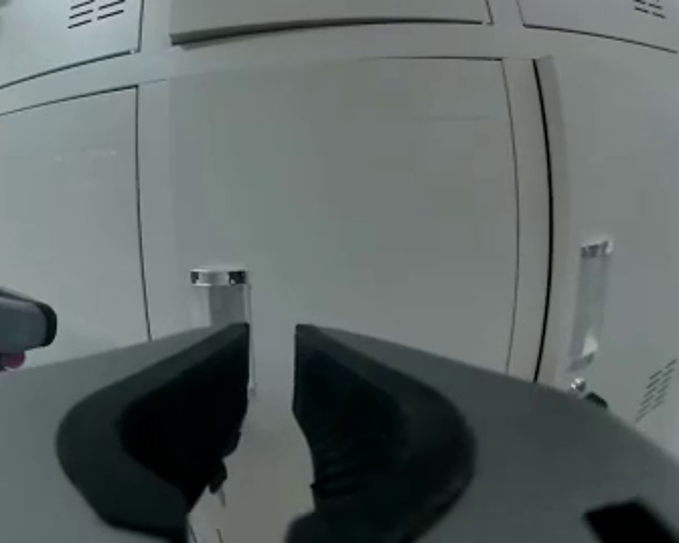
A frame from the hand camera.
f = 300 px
### When you look at this picture and think about how far things are from the camera, which would you say is nearer, point (x=144, y=225) or point (x=288, y=442)?
point (x=144, y=225)

### How far back from the lens is point (x=130, y=264)? Give it in millimetres. Roughly is fine. Digits only.
211

### In the actual world, point (x=144, y=225) is how far from point (x=130, y=264)? Give it in millimetres. Roughly is fine. Digits only.
35

### Has point (x=90, y=67) got more than 77 mm of space between it and the camera? (yes/no)
yes

